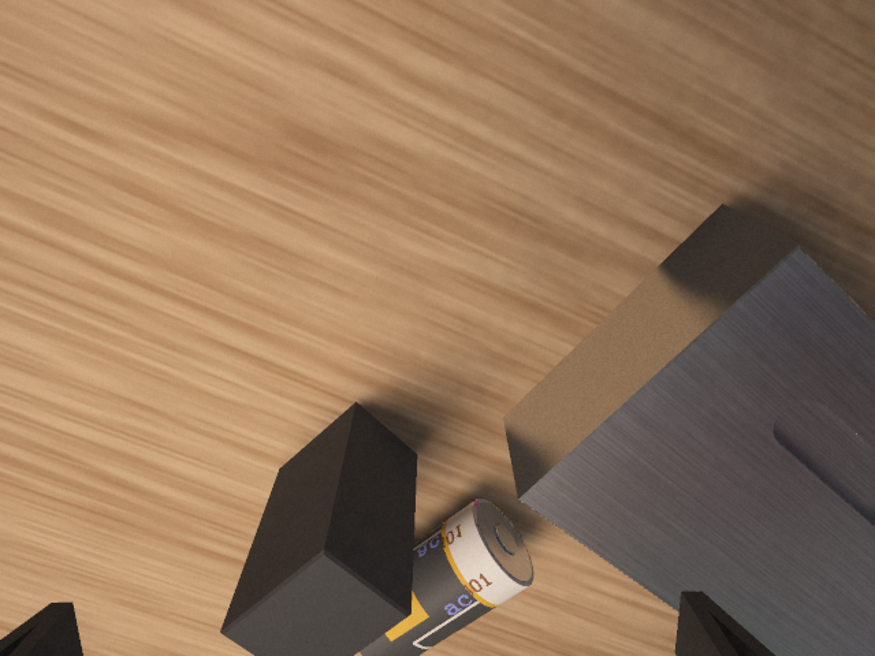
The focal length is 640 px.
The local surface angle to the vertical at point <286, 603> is 90 deg.
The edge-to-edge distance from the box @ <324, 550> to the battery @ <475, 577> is 20 millimeters.
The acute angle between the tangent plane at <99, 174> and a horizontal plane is 0 deg.
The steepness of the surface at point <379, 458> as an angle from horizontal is 90 deg.
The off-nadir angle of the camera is 24 deg.
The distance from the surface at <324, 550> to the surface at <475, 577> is 72 millimeters.
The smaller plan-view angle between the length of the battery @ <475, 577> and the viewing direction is 49 deg.
